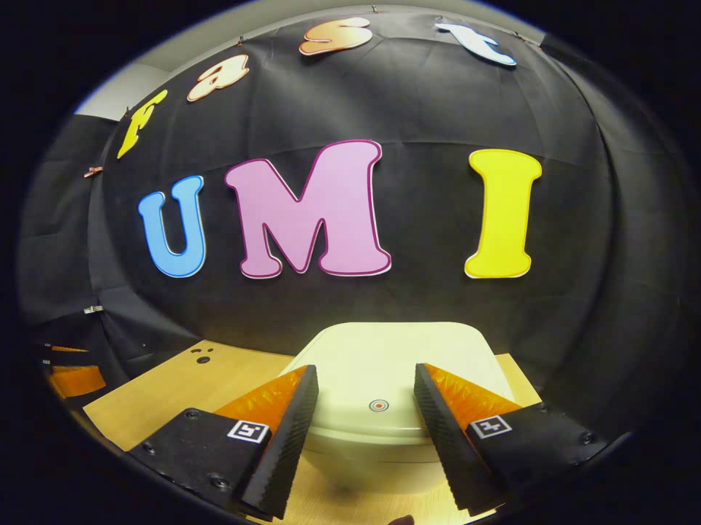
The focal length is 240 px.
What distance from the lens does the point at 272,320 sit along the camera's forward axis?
1.920ft

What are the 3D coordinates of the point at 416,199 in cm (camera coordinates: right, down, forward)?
(11.6, -12.9, 39.4)

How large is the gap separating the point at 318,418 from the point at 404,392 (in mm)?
67

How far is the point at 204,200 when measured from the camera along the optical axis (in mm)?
479

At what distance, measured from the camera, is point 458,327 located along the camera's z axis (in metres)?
0.258

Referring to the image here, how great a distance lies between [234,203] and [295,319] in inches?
13.72

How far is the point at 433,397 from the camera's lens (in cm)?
9.4

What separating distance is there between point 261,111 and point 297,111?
0.097m

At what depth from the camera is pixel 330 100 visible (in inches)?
14.52

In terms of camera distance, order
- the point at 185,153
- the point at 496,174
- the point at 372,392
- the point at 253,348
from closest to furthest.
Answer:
the point at 372,392 < the point at 496,174 < the point at 185,153 < the point at 253,348

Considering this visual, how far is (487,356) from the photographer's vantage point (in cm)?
17.9

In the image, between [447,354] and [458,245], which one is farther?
[458,245]

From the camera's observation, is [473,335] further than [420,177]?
No

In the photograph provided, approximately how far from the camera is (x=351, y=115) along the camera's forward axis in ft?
1.214

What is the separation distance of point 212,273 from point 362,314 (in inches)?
16.11

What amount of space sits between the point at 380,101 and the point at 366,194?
0.740 feet

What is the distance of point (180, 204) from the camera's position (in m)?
0.476

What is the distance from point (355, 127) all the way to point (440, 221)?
10.21 inches

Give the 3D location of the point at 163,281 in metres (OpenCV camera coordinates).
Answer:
(-0.604, 0.063, 0.573)

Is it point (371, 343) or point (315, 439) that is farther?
point (371, 343)

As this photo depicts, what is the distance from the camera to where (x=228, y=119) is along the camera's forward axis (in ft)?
1.360

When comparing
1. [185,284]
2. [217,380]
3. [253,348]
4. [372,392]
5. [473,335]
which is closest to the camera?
[372,392]

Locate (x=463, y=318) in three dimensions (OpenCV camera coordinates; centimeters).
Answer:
(25.1, 14.0, 46.7)
